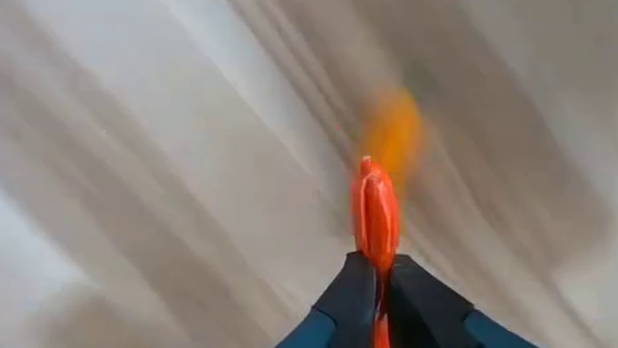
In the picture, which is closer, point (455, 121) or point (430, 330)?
point (430, 330)

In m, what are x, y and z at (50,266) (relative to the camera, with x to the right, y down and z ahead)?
(-0.091, 0.033, 0.158)

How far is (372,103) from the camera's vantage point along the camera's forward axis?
0.14 m

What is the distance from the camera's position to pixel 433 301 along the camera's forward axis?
0.07 metres

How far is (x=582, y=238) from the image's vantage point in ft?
0.48

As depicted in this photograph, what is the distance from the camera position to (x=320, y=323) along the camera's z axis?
0.221ft

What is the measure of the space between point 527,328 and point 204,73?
0.15 metres

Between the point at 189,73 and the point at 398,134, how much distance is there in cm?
7.2

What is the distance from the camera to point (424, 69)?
14.1 cm

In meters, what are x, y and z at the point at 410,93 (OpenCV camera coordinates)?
(0.034, -0.027, 0.142)

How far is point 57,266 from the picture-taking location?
15.8 cm

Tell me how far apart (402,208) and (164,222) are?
83 millimetres

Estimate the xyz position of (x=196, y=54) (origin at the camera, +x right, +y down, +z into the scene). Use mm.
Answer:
(-36, -38, 145)

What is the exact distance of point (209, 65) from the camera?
14.5cm

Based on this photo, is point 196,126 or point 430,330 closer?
point 430,330

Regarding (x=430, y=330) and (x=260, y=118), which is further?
(x=260, y=118)

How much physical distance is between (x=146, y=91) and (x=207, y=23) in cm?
3.0

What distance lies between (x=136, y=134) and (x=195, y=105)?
0.073ft

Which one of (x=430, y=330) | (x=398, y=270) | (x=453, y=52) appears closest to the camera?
(x=430, y=330)

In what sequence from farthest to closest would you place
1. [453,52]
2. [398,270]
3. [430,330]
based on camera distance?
[453,52] > [398,270] > [430,330]

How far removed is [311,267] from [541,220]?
8.4 cm

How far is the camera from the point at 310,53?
14.3 cm

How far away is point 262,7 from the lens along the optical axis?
142 mm
